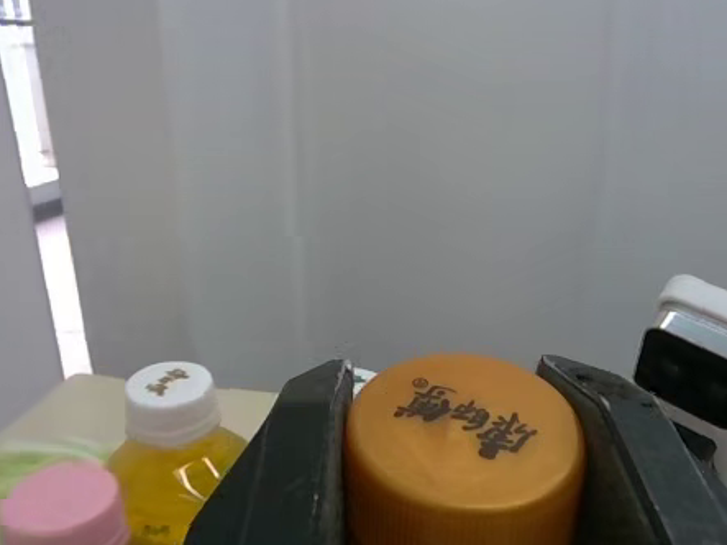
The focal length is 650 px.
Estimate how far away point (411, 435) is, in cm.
7.6
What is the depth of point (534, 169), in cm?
82.0
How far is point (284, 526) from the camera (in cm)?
6.2
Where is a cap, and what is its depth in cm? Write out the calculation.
Position in the image: (463, 455)
Edges: (348, 495), (580, 495)
Span in pixels = 580 - 348 = 232 px
Physical span ≈ 2.7 cm
Distance from the camera = focal length × physical span / span in pixels = 650 × 2.7 / 232 = 7.6 cm
